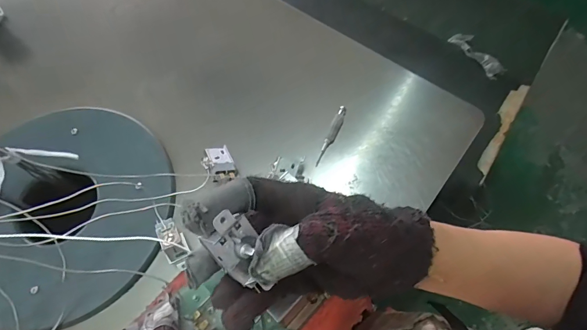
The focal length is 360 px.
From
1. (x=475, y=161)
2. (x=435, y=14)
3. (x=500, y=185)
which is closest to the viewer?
(x=475, y=161)

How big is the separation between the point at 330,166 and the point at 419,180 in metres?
0.128

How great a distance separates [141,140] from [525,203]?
1.509 m

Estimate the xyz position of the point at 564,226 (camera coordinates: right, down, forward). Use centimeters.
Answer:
(104.3, 23.6, 138.2)

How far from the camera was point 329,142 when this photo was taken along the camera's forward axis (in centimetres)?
53.2

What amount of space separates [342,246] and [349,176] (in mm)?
297

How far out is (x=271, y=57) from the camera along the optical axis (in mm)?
631

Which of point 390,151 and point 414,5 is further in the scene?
point 414,5

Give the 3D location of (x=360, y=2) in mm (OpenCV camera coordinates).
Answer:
(186, -456, 1003)

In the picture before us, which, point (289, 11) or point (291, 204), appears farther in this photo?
point (289, 11)

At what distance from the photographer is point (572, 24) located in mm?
1635

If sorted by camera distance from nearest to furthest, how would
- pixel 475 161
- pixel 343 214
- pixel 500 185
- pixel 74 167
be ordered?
1. pixel 343 214
2. pixel 74 167
3. pixel 475 161
4. pixel 500 185

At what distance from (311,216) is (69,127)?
0.482 metres

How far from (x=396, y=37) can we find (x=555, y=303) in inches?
30.51

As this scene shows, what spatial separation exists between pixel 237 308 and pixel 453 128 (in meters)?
0.435

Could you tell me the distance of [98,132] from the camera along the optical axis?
55.2cm

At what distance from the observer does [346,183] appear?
50.9 centimetres

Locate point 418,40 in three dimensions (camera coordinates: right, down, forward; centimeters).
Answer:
(31.3, -31.3, 90.1)

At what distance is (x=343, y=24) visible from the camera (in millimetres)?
926

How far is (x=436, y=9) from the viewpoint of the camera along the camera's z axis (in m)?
0.999

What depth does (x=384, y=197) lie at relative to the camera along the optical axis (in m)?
0.499

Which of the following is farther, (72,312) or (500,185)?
(500,185)

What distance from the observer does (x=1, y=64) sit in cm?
66.2
